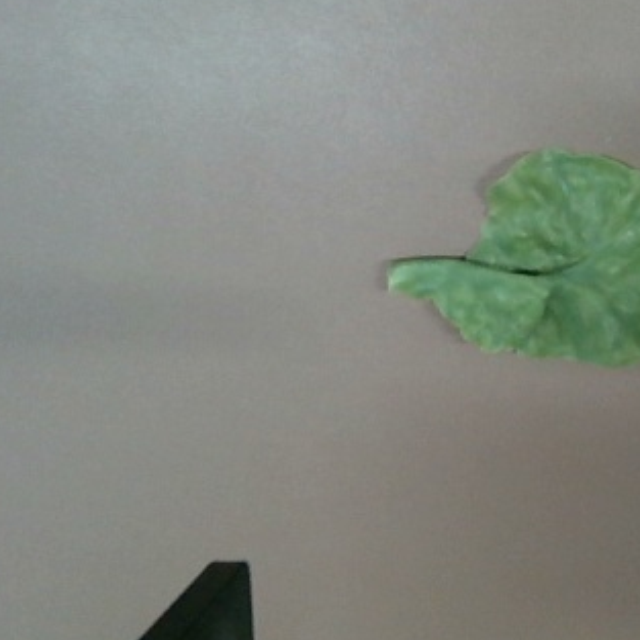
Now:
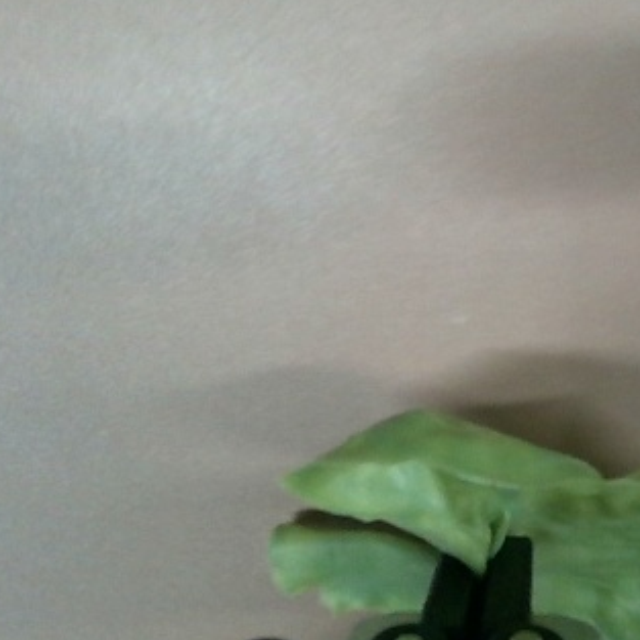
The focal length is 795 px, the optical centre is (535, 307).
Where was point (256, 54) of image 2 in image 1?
[532, 13]
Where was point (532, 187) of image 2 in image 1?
[638, 85]
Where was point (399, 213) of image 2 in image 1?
[580, 89]
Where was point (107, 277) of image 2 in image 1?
[447, 101]
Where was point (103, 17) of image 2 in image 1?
out of view
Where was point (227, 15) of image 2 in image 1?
out of view
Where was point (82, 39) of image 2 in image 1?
out of view
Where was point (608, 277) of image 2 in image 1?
out of view
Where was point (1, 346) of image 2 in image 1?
[391, 127]
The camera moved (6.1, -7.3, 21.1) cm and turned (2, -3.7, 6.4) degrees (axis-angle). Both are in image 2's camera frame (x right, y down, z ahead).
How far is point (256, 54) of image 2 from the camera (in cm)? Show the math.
In image 1: (532, 13)
Lens distortion: small
Without the rotation = (532, 13) rotated by (-2, 3.7, -6.4) degrees = (552, 43)
Shift in x = 552 - 256 = 296 px
Pixels from centre = 552 - 535 = 17 px
Depth = (focal length · move right - pixels from centre · move ahead) / shift = (795 · 6.1 - 17 · 21.1) / 296 = (4849.5 - 358.7) / 296 = 4490.8 / 296 = 15.2 cm
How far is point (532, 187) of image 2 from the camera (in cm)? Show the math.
In image 1: (638, 85)
Lens distortion: small
Without the rotation = (638, 85) rotated by (-2, 3.7, -6.4) degrees = (665, 100)
Shift in x = 665 - 532 = 133 px
Pixels from centre = 665 - 535 = 130 px
Depth = (focal length · move right - pixels from centre · move ahead) / shift = (795 · 6.1 - 130 · 21.1) / 133 = (4849.5 - 2743) / 133 = 2106.5 / 133 = 15.8 cm
